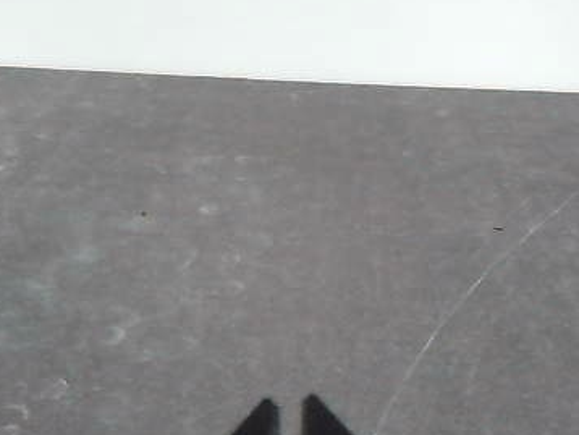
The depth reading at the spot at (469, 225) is 47 cm.
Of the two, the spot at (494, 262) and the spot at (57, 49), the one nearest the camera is the spot at (494, 262).
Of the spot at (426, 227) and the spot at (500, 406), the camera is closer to the spot at (500, 406).
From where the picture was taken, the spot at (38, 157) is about 53 cm away.
